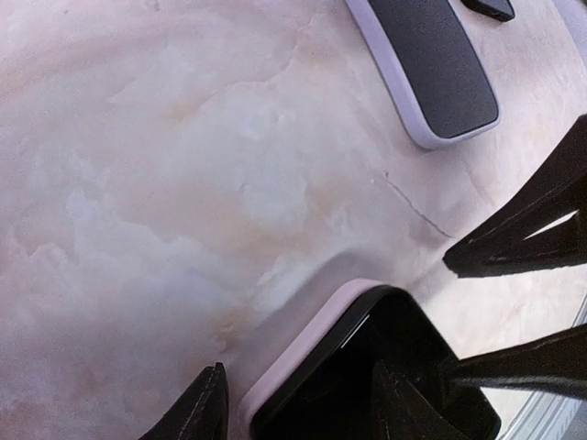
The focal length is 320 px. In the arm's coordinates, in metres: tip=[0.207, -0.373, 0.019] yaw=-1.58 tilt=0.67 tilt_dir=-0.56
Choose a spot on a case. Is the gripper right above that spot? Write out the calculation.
Case: at (298, 358)
Spot straight below the gripper: (298, 380)
Offset right in the image ≈ 0.001 m
Offset up in the image ≈ 0.007 m
Image right, in the arm's axes = (cos(yaw), sin(yaw)) = (cos(-1.58), sin(-1.58)) = (-0.009, -1.000)
Image up, in the arm's axes = (-sin(yaw), cos(yaw)) = (1.000, -0.009)
Move = offset right · image right + offset up · image up = 0.001 · (-0.009, -1.000) + 0.007 · (1.000, -0.009) = (0.007, -0.001) m
Goal = tip + move = (0.207, -0.373) + (0.007, -0.001) = (0.214, -0.374) m
Distance to move = √(0.007² + (-0.001)²) = 0.007 m
Lined up (within 0.02 m)? 0.007 < 0.02, so yes
